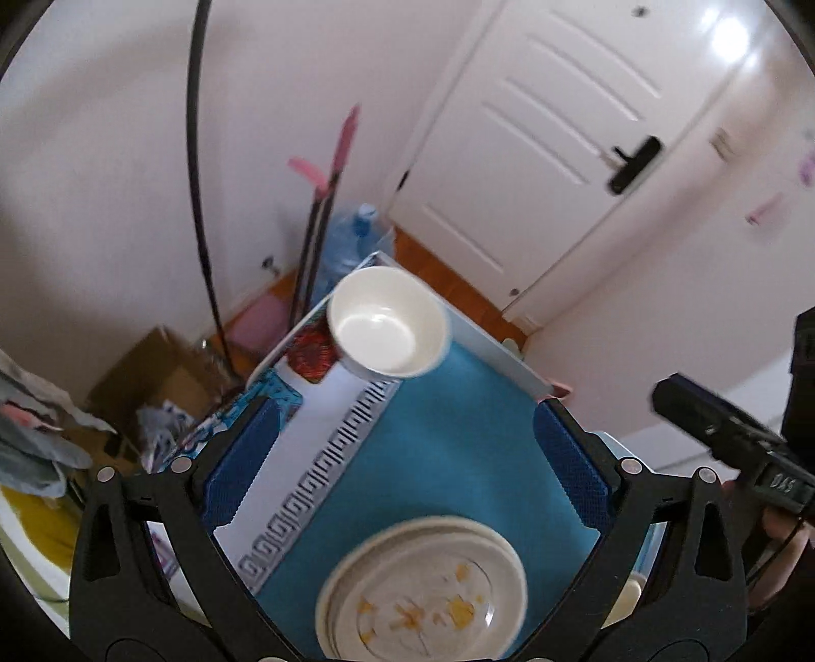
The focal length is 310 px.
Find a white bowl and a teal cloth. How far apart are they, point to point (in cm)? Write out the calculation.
White bowl: pixel (388, 325), depth ≈ 33.8 cm
Teal cloth: pixel (451, 446), depth ≈ 32.3 cm
Difference across the image ≈ 15.0 cm
Depth difference = 33.8 - 32.3 = 1.5 cm
Straight-line distance = sqrt(difference across the image^2 + depth difference^2) = sqrt(15.0^2 + 1.5^2) = 15.1 cm
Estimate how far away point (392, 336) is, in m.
0.337
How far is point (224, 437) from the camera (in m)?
0.078
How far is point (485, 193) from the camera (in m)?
1.225
